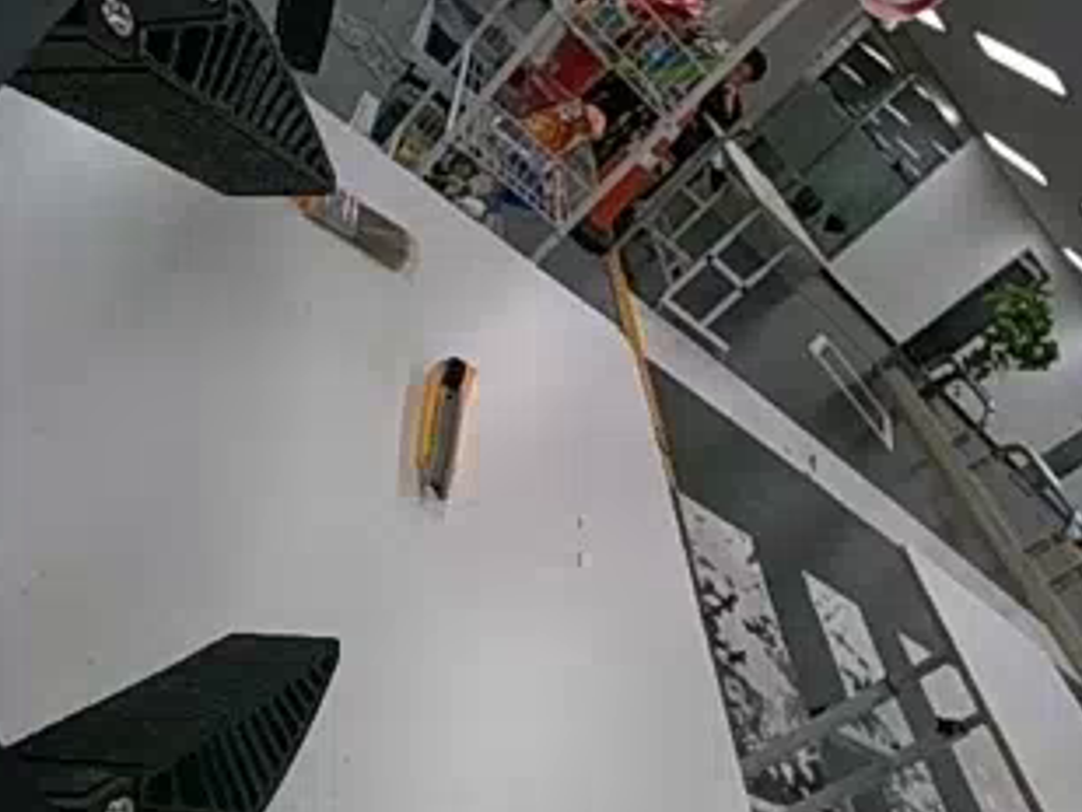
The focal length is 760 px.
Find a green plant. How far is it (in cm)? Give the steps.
Position in the image: (1020, 348)
Endpoints: (1002, 289), (1013, 369)
Span in pixels = sqrt((1013 - 1002)^2 + (369 - 289)^2) = 81 px
True span ≈ 74.0 cm
Depth = focal length * true span / span in pixels = 760 * 74.0 / 81 = 694.3 cm
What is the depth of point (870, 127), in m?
6.643
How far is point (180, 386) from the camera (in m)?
0.403
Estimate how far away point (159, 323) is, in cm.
42.1
